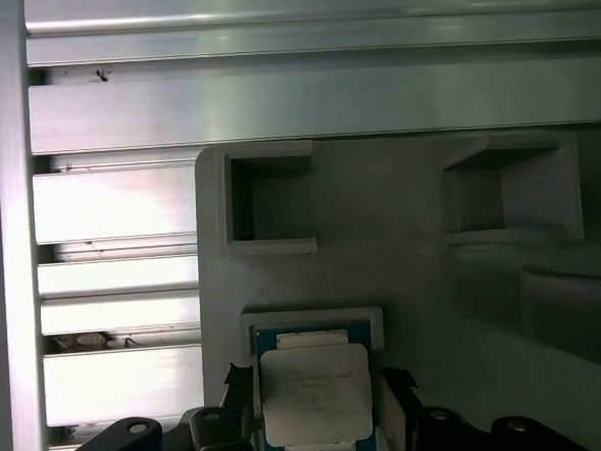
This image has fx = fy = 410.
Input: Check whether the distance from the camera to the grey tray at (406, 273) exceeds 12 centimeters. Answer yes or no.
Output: yes
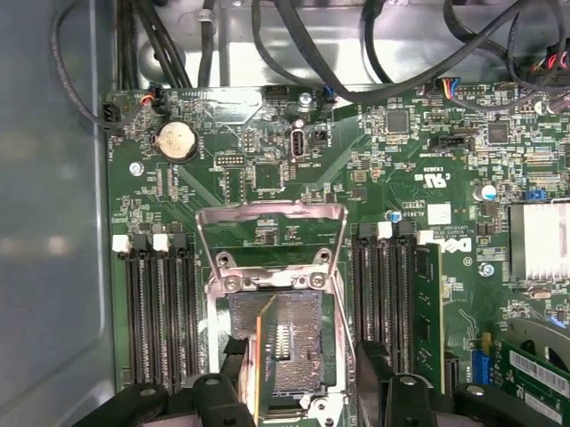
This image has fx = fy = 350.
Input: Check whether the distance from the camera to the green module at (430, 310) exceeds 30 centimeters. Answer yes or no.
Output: no
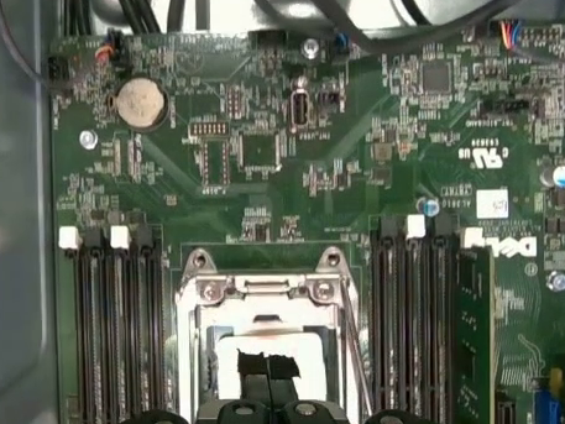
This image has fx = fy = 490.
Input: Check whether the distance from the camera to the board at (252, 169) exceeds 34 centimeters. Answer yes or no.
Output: no
